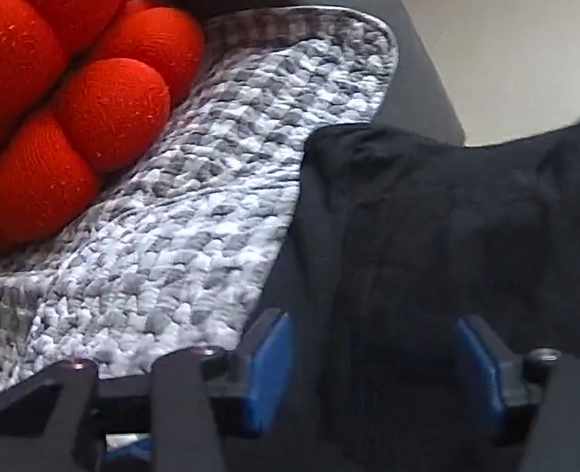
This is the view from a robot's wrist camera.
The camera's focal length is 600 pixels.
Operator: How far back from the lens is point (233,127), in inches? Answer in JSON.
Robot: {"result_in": 22.3}
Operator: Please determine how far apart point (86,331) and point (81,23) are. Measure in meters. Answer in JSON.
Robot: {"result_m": 0.321}
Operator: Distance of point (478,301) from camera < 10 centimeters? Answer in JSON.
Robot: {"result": false}
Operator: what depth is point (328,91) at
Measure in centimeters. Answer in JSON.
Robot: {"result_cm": 60.0}
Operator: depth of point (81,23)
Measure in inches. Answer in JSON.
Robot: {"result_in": 21.9}
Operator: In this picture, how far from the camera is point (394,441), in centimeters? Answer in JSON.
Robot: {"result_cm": 22.1}
